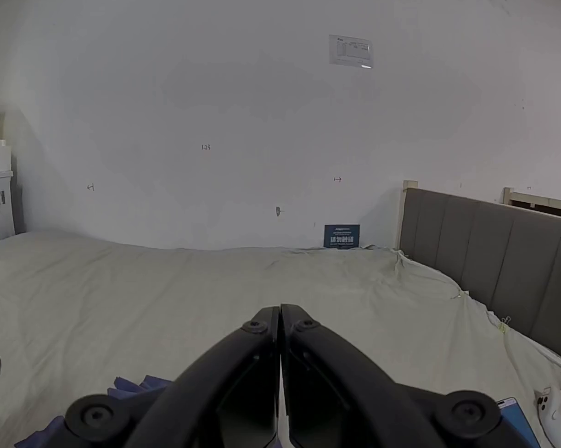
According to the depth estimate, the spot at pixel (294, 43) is one hundred two centimetres from the camera.
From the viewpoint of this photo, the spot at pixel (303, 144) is one hundred thirteen centimetres away.
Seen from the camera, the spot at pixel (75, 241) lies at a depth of one hundred three centimetres.
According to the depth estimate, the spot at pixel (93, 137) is one hundred seven centimetres from the camera.
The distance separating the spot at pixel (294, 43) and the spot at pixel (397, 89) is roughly fifty-six centimetres.
